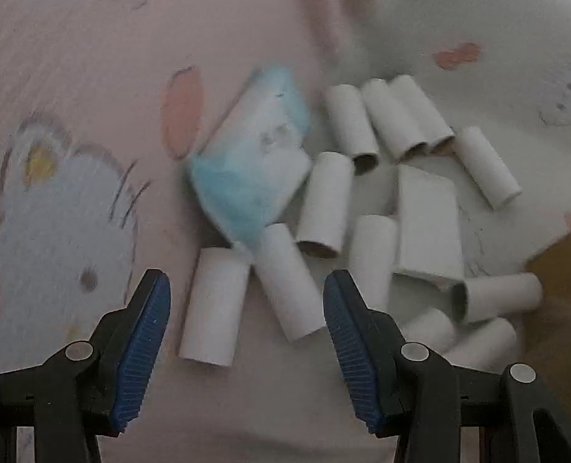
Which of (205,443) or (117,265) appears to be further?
(205,443)

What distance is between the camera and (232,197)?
30.1 centimetres

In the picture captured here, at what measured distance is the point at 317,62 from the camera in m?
0.422

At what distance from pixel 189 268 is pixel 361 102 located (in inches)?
11.58

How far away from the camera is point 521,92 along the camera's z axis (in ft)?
1.442

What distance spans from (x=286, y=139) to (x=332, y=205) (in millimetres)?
81

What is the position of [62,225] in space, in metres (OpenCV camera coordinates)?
(-0.110, 0.000, 0.165)

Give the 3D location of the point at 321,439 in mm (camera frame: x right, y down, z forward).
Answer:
(40, 215, 349)

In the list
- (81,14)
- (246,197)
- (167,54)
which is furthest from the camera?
(246,197)

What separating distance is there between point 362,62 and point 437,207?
0.202 m

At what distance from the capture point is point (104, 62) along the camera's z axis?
0.528 feet

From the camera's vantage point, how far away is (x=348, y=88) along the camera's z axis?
449 mm

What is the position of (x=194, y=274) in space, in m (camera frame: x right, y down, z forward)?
(-0.080, 0.039, 0.331)

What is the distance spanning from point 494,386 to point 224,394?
31.4 cm

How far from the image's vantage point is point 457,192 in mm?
452

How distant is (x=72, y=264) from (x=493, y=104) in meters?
0.546

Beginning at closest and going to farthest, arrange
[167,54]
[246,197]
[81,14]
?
[81,14], [167,54], [246,197]

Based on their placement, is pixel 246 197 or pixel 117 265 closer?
pixel 117 265

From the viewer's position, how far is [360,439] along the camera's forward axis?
1.161 feet

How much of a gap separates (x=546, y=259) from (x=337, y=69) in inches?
14.24

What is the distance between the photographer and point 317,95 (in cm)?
45.3

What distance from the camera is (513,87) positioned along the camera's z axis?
436 millimetres

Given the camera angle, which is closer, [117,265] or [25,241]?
[25,241]
